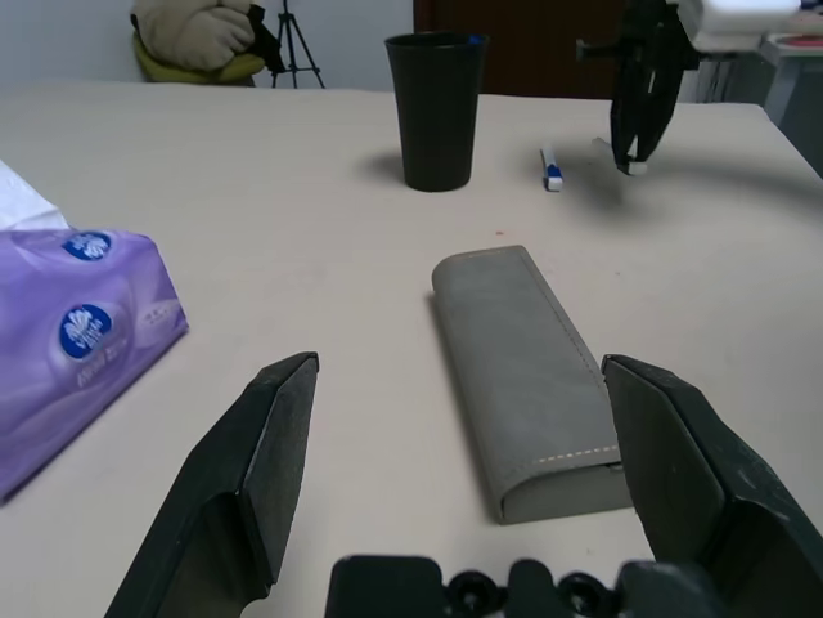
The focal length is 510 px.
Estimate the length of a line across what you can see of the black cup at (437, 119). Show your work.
Real size ≈ 13.3 cm
Edge pixels: (437, 32), (437, 191)
Size in the image = 191 − 32 = 159 px
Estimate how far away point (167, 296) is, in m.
0.264
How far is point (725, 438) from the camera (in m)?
0.082
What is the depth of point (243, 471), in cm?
7.8
